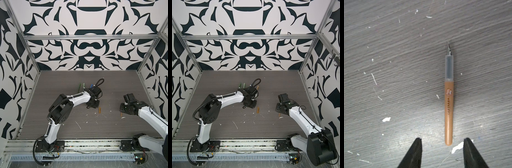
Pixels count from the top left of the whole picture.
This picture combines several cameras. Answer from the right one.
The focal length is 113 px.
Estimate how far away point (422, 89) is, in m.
0.15
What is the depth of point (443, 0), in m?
0.14
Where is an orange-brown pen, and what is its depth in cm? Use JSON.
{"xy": [449, 113], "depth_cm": 14.4}
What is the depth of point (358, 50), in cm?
16.0
